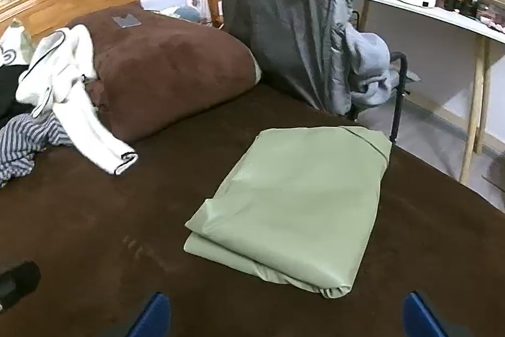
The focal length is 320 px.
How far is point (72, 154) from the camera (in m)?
0.717
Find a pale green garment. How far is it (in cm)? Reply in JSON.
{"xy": [293, 212], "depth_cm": 48.6}
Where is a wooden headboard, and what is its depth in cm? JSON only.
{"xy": [46, 9], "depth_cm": 96.1}
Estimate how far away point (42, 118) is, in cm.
69.9
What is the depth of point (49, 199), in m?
0.597
